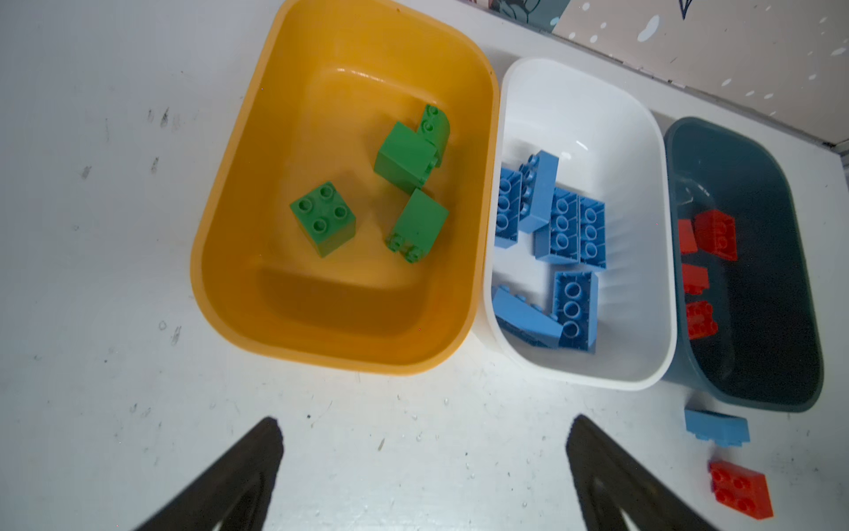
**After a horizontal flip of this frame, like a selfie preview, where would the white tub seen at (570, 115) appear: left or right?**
left

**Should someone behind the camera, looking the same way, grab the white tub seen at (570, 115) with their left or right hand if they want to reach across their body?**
left

